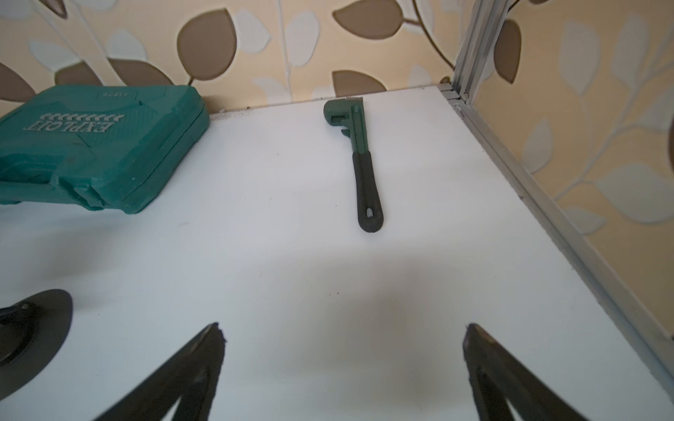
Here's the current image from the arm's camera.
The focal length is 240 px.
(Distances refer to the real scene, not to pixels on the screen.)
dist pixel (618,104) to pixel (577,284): 6.1 inches
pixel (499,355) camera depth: 3.0 inches
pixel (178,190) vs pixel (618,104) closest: Pixel (618,104)
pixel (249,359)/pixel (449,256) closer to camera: Pixel (249,359)
